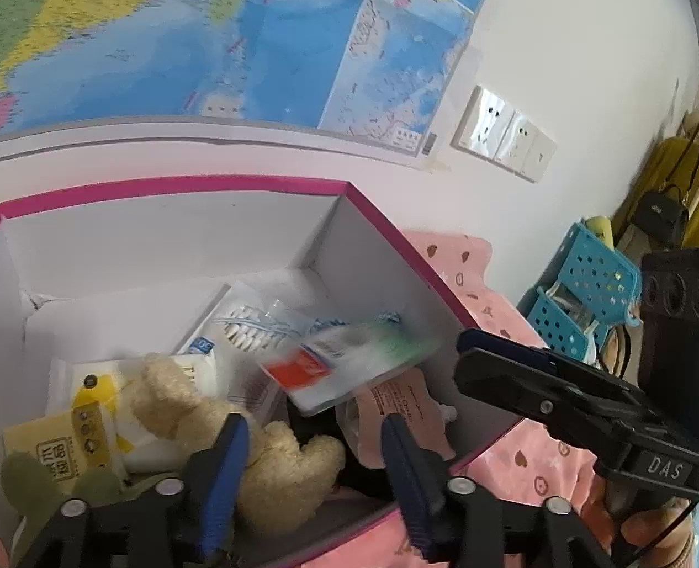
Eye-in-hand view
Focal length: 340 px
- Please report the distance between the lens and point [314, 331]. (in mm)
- Approx. 273 mm.
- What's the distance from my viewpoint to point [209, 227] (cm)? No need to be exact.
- Approx. 26 cm.
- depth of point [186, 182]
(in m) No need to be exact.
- Approx. 0.22 m.
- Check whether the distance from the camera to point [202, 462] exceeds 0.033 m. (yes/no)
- Yes.
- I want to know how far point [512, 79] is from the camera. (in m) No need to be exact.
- Approx. 0.34 m.
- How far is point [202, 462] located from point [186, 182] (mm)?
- Approx. 202 mm.
